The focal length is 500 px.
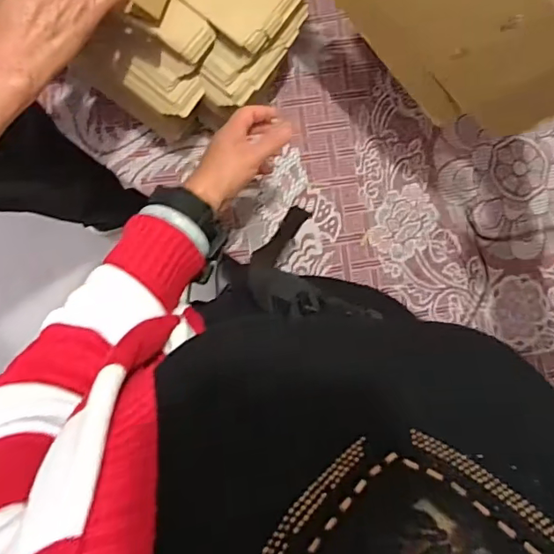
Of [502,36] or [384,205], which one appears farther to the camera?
[384,205]

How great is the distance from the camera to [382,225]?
0.722 meters

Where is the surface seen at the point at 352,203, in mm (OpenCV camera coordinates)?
(112, -115, 718)

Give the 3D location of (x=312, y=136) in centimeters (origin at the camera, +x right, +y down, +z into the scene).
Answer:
(5.4, -21.1, 70.2)

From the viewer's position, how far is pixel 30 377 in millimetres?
392

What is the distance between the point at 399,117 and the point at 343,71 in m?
0.108

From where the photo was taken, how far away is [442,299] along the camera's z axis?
735 mm

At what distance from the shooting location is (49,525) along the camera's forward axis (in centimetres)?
22.2

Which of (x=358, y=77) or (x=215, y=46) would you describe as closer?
(x=215, y=46)

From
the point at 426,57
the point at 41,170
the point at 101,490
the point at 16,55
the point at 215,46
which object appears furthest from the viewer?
the point at 41,170

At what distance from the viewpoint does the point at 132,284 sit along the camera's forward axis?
430mm

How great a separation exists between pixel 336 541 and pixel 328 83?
2.015 ft

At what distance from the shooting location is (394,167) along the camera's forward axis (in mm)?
712

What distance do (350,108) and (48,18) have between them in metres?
0.436

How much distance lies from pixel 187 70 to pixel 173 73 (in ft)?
0.054

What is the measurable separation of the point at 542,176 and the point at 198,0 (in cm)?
55.1

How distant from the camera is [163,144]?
0.698m

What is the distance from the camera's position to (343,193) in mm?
715

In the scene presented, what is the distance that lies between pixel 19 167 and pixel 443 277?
691 millimetres

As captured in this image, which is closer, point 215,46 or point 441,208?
point 215,46

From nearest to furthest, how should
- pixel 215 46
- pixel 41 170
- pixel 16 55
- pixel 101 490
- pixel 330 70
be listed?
pixel 101 490
pixel 16 55
pixel 215 46
pixel 330 70
pixel 41 170

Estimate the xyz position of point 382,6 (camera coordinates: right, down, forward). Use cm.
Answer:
(11.4, -28.9, 47.4)

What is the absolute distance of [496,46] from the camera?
420 mm
